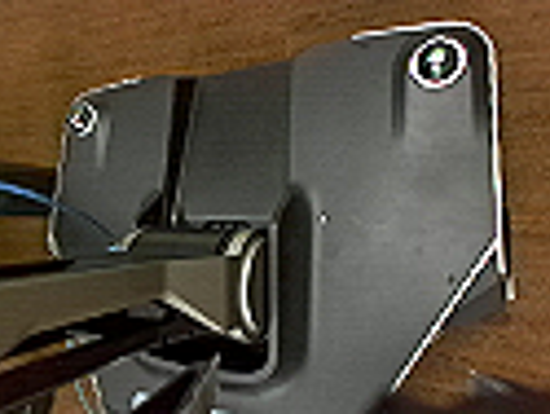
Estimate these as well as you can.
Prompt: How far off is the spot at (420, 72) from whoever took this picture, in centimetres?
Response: Estimated at 42.7 centimetres.

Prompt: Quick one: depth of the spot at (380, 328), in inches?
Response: Roughly 16.3 inches.

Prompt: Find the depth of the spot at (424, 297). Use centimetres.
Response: Close to 40.2 centimetres.

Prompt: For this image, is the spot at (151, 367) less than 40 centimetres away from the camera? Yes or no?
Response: No

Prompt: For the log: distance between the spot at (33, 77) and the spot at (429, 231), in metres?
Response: My estimate is 1.042 metres.

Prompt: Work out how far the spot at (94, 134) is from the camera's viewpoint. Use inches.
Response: 25.3 inches.

